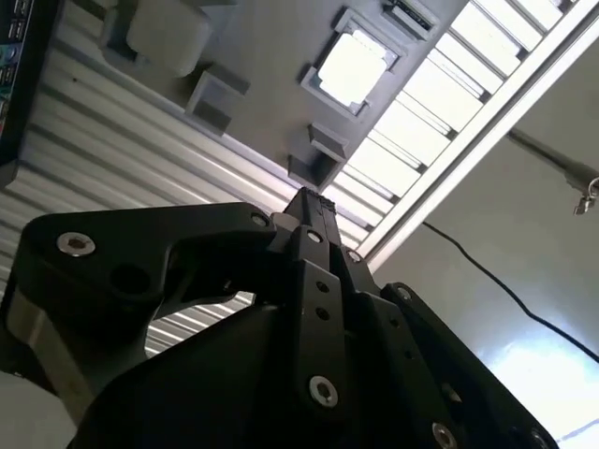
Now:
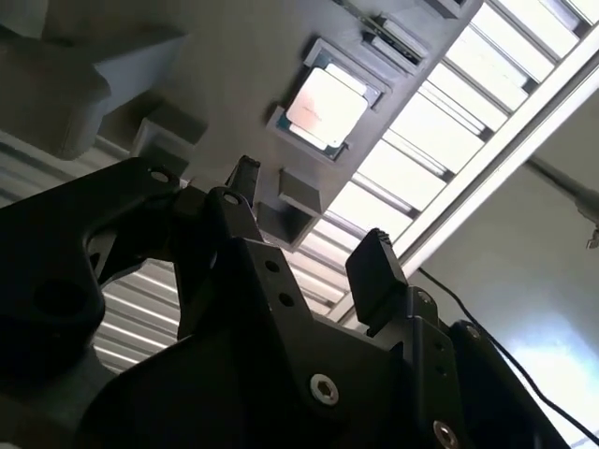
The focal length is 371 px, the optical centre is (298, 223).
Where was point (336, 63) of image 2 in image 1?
[361, 29]
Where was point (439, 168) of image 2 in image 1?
[444, 128]
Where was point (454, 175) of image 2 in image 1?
[457, 133]
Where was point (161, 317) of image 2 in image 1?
hidden
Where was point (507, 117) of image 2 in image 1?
[503, 81]
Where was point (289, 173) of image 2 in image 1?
[317, 128]
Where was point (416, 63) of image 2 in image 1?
[428, 29]
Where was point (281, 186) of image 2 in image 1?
[311, 136]
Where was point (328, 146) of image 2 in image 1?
[351, 102]
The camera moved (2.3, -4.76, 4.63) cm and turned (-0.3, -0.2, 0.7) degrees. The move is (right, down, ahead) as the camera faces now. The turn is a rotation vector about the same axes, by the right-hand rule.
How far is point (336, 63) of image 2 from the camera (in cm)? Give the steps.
Same point in image 1: (361, 29)
Lens distortion: small
Without the rotation = (361, 29) rotated by (0.3, 0.2, -0.7) degrees = (360, 26)
Shift in y = 26 - 63 = -37 px
Pixels from centre = 26 - 223 = -197 px
Depth = (focal length × move down - pixels from centre × move ahead) / shift = (371 × (-4.76) - (-197) × 4.63) / (-37) = (-1765.96 - (-912.11)) / (-37) = -853.85 / (-37) = 23.1 cm
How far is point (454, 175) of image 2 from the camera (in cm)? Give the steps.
Same point in image 1: (457, 133)
Lens distortion: small
Without the rotation = (457, 133) rotated by (0.3, 0.2, -0.7) degrees = (458, 129)
Shift in y = 129 - 175 = -46 px
Pixels from centre = 129 - 223 = -94 px
Depth = (focal length × move down - pixels from centre × move ahead) / shift = (371 × (-4.76) - (-94) × 4.63) / (-46) = (-1765.96 - (-435.22)) / (-46) = -1330.74 / (-46) = 28.9 cm
